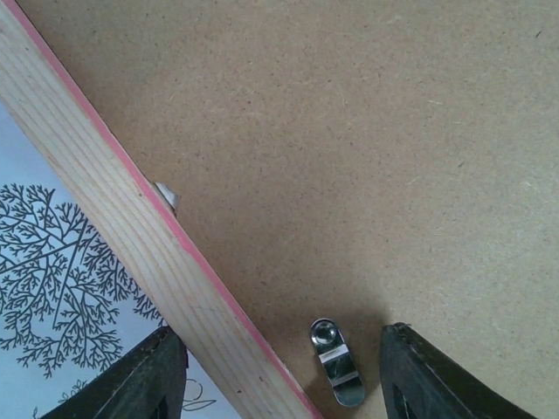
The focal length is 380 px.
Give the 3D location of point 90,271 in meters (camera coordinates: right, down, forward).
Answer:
(-0.054, 0.017, 0.106)

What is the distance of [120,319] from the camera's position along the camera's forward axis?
10.8cm

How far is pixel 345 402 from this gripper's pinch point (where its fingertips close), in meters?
0.028

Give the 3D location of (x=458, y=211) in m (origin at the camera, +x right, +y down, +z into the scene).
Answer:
(0.050, 0.001, 0.105)

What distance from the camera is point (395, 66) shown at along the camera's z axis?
0.100m

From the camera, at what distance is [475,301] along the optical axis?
0.107 m

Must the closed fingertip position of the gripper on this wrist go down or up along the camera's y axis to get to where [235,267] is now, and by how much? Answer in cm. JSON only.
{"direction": "up", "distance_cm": 1.8}

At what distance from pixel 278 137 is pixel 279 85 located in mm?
14

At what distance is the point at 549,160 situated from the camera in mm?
104

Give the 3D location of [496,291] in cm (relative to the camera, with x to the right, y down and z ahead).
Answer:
(6.2, 2.3, 10.7)

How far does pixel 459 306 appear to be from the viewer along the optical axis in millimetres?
108

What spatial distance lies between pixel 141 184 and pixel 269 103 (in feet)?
0.129

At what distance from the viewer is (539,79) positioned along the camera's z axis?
0.336 ft

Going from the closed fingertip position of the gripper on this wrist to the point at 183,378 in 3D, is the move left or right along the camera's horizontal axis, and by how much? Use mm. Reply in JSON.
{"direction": "left", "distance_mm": 25}

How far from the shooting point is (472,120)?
0.102m

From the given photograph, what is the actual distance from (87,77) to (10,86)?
0.019 meters

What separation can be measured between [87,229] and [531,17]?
133 mm

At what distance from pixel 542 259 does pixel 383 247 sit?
0.150 feet

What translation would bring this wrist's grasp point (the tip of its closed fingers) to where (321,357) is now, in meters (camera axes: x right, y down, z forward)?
(0.011, 0.006, 0.008)

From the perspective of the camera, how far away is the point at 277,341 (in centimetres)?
10.5

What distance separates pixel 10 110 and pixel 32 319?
59 millimetres

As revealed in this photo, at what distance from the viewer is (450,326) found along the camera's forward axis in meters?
0.108
